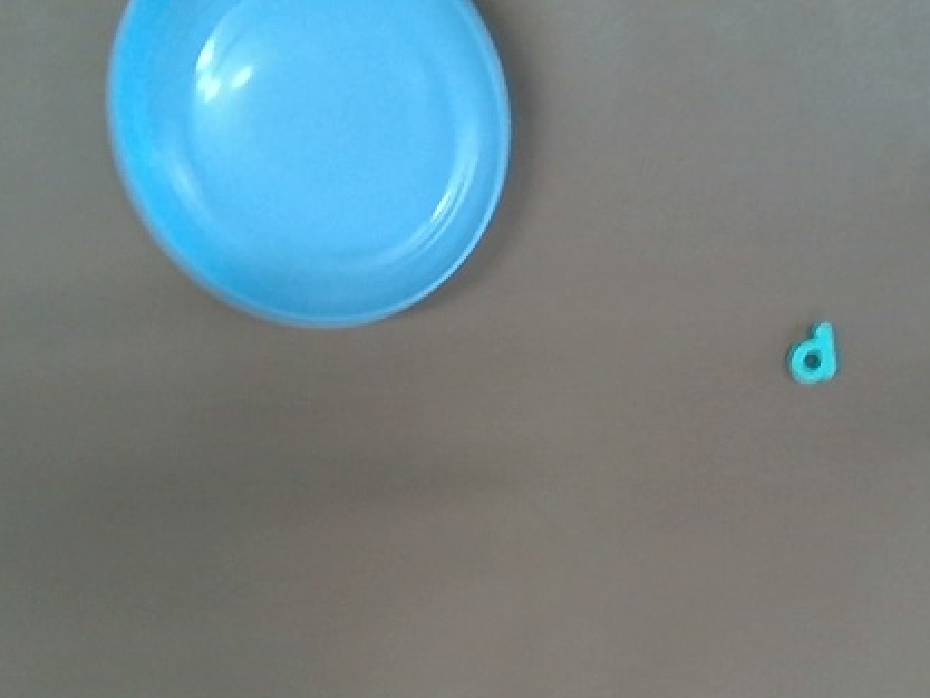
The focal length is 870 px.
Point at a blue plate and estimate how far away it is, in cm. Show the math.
Location: (311, 114)
Opposite edges: (108, 117), (509, 117)
Size in pixels = 509 − 108 = 401 px
Real size ≈ 19.8 cm
Distance = focal length × real size / size in pixels = 870 × 19.8 / 401 = 43.0 cm
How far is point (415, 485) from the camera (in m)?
0.527
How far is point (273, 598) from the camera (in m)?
0.559
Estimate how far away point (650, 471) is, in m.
0.523
